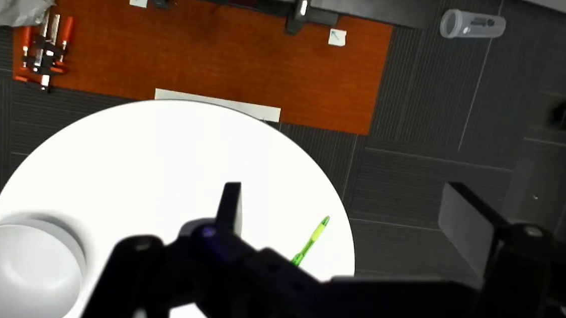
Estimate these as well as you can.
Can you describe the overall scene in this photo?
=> The camera looks down past the dark jaws of a gripper at a round white surface with a white bowl and a green pen-like object on it. Behind it is a reddish-brown wooden surface with some orange-and-black clamp-like tools at one end. Dark grey carpet-like flooring fills the right side, with a clear cylindrical container near the top.
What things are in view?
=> White bowl, green pen-like object, round white surface, brown wooden surface, orange-and-black tools, clear cylindrical container, white pieces of paper or card, dark flooring, gripper jaws.
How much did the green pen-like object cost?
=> Can't tell from the photo.
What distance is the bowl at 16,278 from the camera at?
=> approximately 0.58 meters
